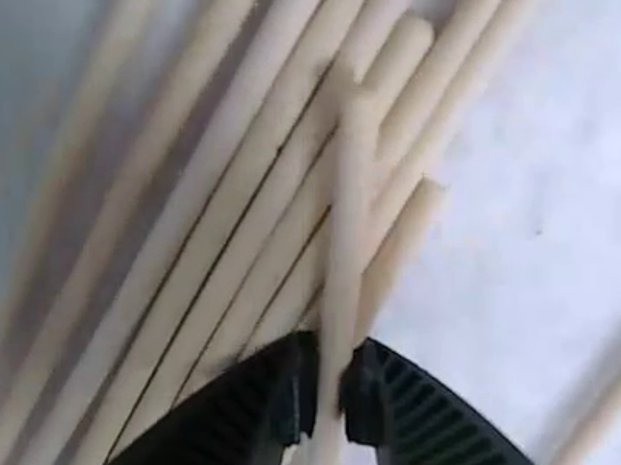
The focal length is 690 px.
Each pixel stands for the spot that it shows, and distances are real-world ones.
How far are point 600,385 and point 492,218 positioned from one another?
40 millimetres

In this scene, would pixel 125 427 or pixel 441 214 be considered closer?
pixel 441 214

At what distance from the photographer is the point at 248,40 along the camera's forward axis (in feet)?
0.352

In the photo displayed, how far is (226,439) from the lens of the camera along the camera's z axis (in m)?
0.102

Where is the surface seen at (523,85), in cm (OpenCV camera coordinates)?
(3.3, -2.3, 10.7)

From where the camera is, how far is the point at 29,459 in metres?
0.139

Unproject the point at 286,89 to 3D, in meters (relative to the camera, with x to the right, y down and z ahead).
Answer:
(-0.004, -0.022, 0.109)

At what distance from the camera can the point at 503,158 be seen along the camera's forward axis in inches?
4.39

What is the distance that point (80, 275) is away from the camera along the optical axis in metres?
0.122

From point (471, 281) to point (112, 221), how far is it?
0.062m

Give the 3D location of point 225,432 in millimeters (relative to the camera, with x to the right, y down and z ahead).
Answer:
(-13, 30, 104)

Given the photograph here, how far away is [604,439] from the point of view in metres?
0.130

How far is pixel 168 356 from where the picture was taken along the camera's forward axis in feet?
0.424

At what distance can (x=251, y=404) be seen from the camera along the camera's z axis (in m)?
0.109

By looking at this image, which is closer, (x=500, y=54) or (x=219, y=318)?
(x=500, y=54)

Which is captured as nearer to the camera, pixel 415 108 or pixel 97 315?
pixel 415 108

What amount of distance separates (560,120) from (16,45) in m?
0.083

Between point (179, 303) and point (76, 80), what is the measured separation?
0.131ft

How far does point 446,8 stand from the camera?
10.5 cm

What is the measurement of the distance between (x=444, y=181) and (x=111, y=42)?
0.181 ft
